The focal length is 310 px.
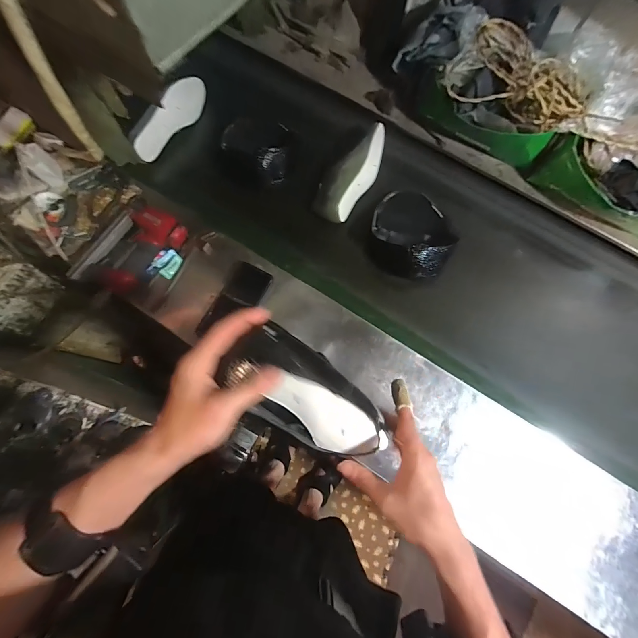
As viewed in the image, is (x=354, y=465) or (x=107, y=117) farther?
(x=107, y=117)

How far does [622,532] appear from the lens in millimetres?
536

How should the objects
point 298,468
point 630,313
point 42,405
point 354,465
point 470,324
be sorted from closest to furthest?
1. point 354,465
2. point 42,405
3. point 630,313
4. point 470,324
5. point 298,468

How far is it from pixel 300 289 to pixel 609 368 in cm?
79.0

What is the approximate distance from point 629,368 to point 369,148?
0.804 meters

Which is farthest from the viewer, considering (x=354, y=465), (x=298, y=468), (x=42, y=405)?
(x=298, y=468)

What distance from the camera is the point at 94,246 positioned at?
1.980 ft

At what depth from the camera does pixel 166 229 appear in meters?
0.606

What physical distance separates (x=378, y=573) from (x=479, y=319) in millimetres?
986

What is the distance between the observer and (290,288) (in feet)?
2.069

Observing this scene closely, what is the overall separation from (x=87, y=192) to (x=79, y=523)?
2.134ft

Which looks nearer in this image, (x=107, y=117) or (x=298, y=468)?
(x=107, y=117)

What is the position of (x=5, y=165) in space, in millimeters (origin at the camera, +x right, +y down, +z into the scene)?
(-676, -331, 675)

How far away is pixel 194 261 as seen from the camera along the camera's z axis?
2.050 feet

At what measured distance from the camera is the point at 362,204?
27.65 inches

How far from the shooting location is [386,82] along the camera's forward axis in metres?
0.788

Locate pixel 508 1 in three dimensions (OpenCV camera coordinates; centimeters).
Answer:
(37.0, -61.8, 61.0)

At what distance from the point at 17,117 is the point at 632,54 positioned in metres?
1.302

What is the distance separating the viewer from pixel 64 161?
26.93 inches

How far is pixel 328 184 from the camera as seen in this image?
678 mm

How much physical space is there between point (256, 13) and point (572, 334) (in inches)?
45.92

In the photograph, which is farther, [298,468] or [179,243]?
[298,468]

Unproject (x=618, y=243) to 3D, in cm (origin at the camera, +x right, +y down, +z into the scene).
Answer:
(68.1, -17.2, 71.1)
